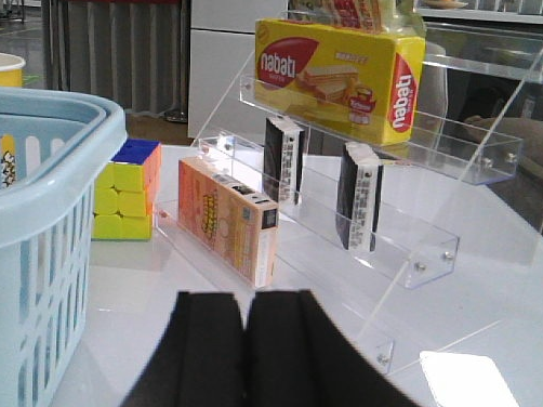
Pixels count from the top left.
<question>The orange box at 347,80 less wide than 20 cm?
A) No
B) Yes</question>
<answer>B)</answer>
